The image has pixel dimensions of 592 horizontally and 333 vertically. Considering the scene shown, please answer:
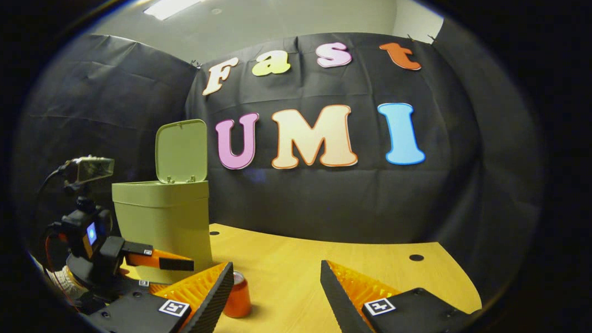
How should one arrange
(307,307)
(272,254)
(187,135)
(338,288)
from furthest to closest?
(272,254) > (187,135) > (307,307) > (338,288)

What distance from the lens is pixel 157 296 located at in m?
0.048

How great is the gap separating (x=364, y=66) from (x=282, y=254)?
1.040m

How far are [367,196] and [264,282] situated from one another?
0.522 metres

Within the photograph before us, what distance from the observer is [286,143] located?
0.814 m

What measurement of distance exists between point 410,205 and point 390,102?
1.665 ft

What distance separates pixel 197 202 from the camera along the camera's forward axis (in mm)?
349

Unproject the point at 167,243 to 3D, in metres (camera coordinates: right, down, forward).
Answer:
(-0.244, 0.162, 0.239)

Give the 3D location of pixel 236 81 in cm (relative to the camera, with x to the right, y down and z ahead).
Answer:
(-37.1, -64.8, 99.0)

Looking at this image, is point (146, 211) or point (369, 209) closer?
point (146, 211)

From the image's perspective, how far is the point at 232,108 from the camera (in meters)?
0.961

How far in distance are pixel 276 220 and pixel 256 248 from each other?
20.9cm

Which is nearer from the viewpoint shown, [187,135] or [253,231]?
[187,135]

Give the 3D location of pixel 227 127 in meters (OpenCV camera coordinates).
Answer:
(-0.390, -0.262, 0.951)

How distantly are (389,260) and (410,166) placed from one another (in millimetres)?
419

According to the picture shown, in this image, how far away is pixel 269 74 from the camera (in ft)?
2.964

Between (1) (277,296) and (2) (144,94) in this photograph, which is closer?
(1) (277,296)

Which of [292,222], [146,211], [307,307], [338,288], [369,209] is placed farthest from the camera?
[292,222]

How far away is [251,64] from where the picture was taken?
96.9cm

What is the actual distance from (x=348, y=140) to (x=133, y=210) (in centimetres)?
75.8

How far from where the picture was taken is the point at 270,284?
0.353 metres

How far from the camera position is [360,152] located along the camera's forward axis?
697mm

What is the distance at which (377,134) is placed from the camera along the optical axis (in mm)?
680
